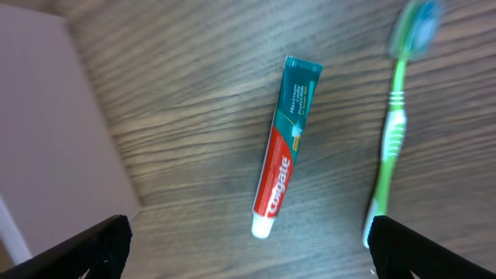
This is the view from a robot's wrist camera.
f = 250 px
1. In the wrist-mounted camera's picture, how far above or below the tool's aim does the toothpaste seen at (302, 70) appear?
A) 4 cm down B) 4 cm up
B)
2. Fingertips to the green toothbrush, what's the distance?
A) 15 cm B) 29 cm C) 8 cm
A)
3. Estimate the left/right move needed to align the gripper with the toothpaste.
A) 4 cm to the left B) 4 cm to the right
B)
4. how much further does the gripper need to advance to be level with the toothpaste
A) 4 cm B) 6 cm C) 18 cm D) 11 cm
D)
